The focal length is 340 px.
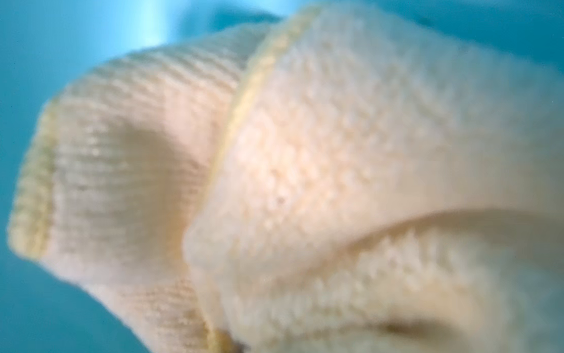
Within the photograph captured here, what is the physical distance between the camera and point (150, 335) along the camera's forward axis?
0.298 ft

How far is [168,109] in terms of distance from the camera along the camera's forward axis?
0.066 m

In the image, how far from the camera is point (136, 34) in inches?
3.65

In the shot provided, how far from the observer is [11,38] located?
0.101 m

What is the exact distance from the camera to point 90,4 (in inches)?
3.63

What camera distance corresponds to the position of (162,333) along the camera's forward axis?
0.091 m

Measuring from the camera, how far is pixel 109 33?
0.094 metres

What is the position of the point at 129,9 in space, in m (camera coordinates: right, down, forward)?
(-0.043, -0.044, 0.091)

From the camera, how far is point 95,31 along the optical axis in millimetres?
95

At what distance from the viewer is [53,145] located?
64 mm

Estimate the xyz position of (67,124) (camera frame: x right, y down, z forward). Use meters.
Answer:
(-0.041, -0.009, 0.064)
